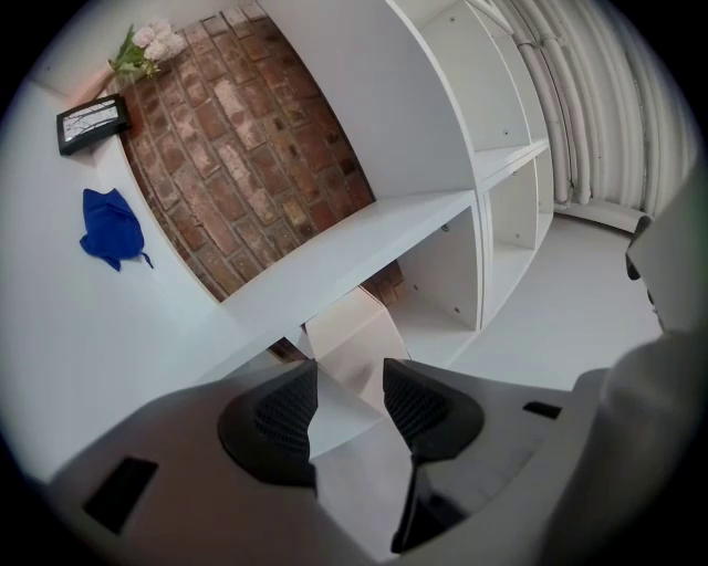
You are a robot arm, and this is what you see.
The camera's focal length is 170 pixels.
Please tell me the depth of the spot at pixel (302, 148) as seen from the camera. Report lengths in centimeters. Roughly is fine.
31

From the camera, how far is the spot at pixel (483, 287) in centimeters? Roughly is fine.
23

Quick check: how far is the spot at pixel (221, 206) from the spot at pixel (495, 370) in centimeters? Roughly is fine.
64

